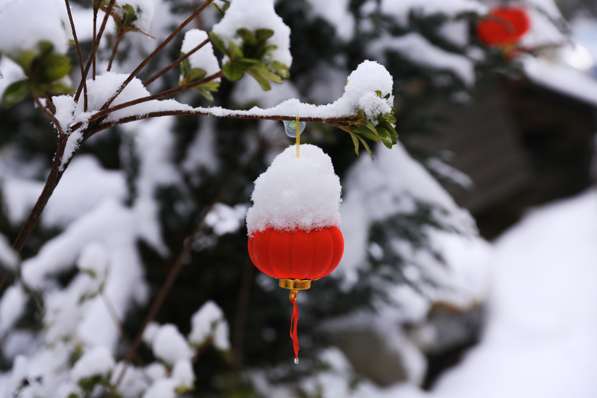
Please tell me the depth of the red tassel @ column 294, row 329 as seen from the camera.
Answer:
28.0 centimeters
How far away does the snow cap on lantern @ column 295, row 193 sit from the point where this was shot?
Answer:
27.3 centimeters
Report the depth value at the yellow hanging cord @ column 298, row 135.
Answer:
27.0 centimeters
